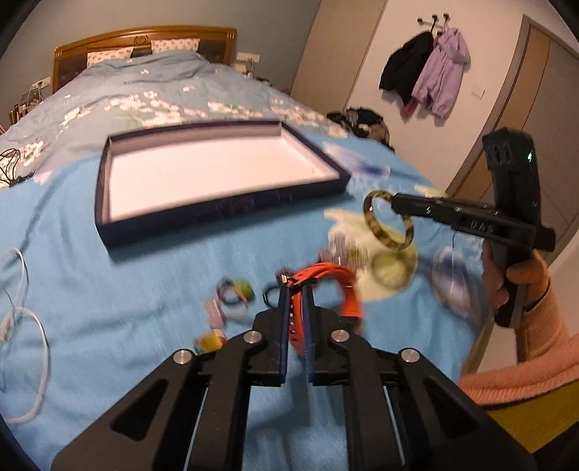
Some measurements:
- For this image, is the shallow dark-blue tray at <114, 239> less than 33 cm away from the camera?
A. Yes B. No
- A
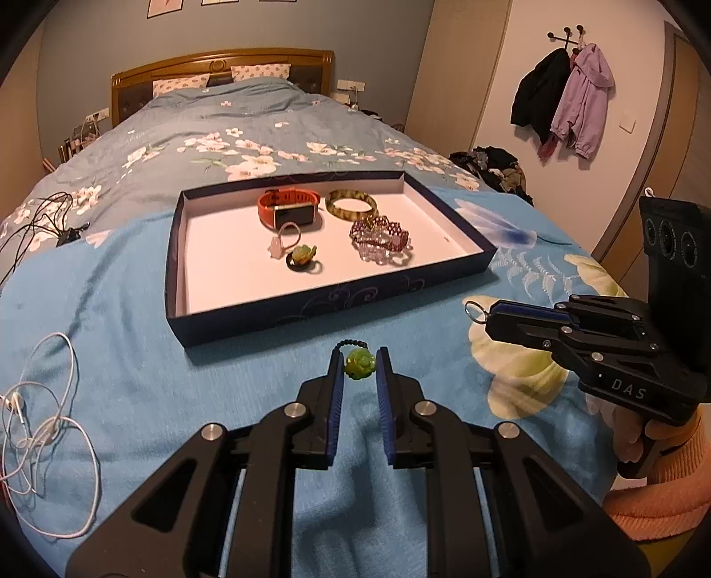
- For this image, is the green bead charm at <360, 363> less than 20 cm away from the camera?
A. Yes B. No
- A
